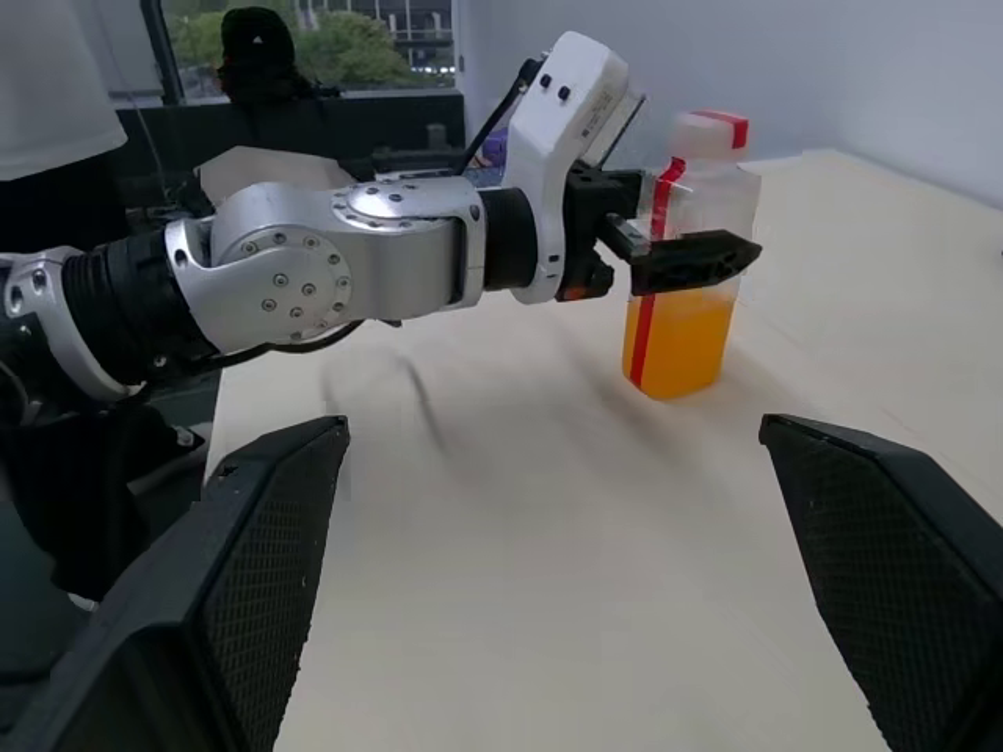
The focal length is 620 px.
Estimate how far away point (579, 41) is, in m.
0.28
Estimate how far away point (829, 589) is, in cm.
8.3
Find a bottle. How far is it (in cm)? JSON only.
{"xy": [677, 329], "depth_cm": 36.7}
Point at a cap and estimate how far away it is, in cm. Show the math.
Location: (706, 133)
Edges: (673, 133), (748, 137)
Size in the image = sqrt((748 - 673)^2 + (137 - 133)^2) = 75 px
Actual size ≈ 4.1 cm
Distance from the camera = focal length * actual size / size in the image = 620 * 4.1 / 75 = 33.9 cm
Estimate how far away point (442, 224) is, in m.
0.28
